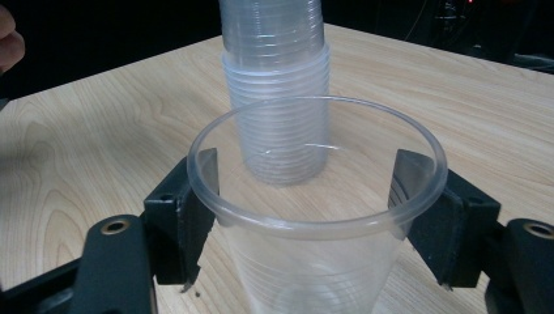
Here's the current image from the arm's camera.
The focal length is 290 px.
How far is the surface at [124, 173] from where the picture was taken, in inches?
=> 9.7 in
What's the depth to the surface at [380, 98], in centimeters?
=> 30.6 cm
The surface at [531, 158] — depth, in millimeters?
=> 218 mm
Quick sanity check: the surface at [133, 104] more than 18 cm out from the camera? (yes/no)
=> yes
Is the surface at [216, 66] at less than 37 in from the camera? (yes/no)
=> yes
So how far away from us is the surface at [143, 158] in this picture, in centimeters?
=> 25.9 cm
